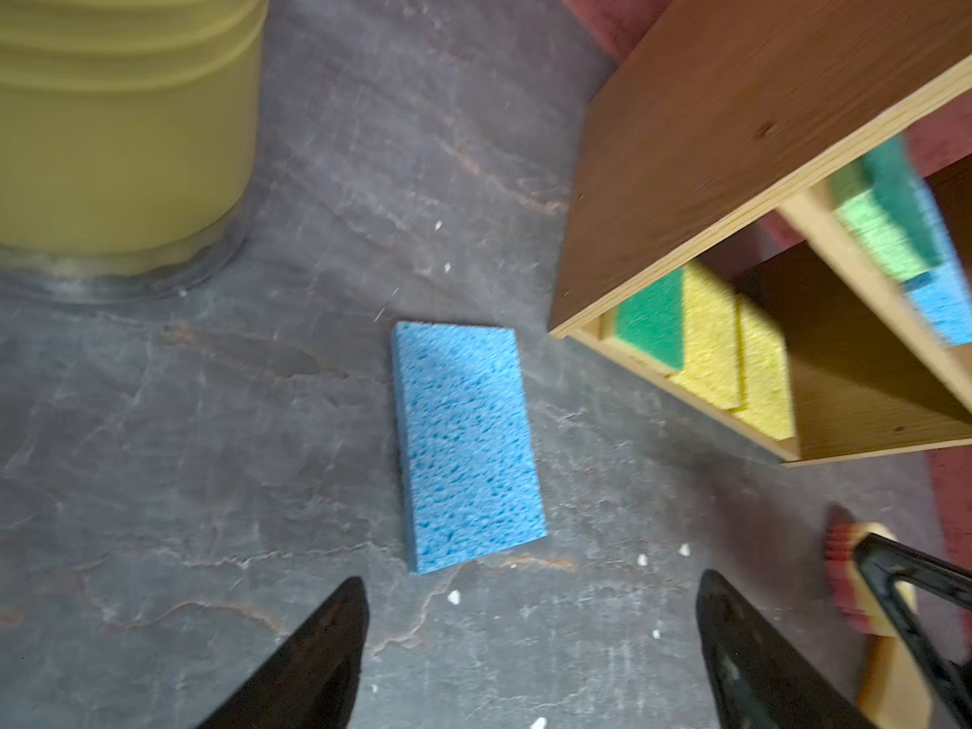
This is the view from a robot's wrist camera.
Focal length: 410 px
Q1. Estimate the distance from the fingertips to the blue sponge located at (466, 449). Reply in plain English.
A1. Distance from the fingertips to the blue sponge located at (466, 449): 13.8 centimeters.

Q2. how far r the fingers from the green sponge located at (644, 322)
Answer in a sentence.
A2. The gap between the jaw tips and the green sponge located at (644, 322) is about 24.3 centimeters.

